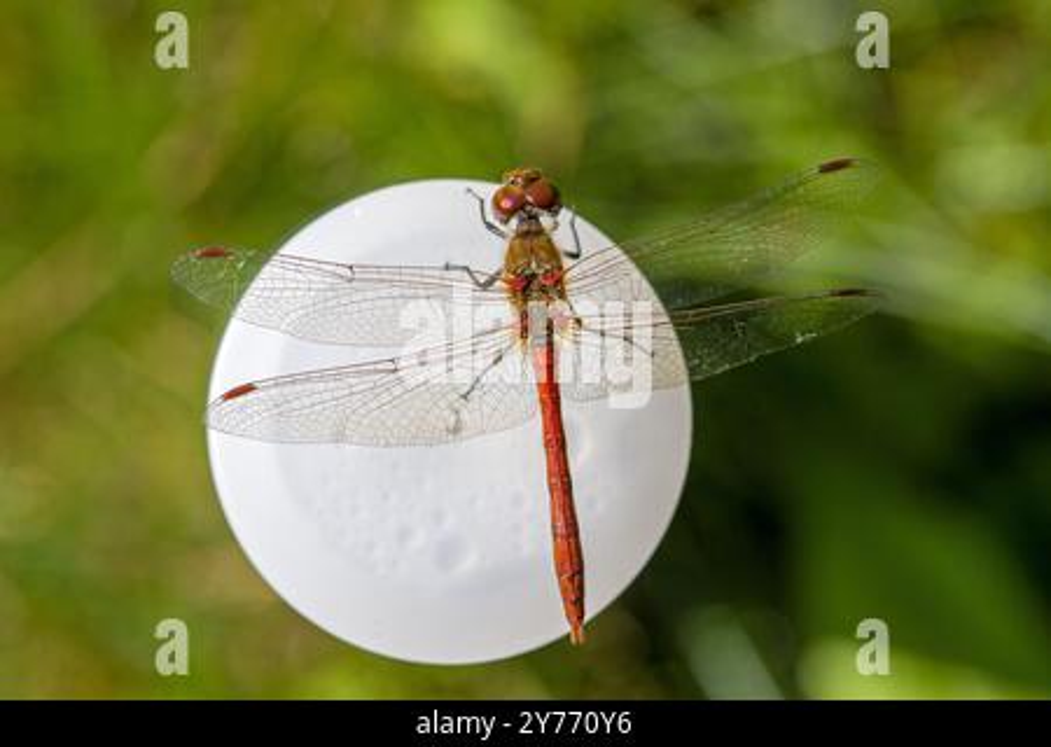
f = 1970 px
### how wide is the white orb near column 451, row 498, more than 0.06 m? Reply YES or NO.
NO.

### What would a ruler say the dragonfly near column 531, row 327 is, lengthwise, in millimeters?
Around 57 mm long.

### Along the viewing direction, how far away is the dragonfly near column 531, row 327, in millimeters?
The dragonfly near column 531, row 327 sits about 170 mm away.

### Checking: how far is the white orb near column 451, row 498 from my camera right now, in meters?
Roughly 0.159 m from the viewpoint.

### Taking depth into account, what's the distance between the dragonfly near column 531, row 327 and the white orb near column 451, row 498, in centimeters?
Roughly 1.9 cm in a straight line.

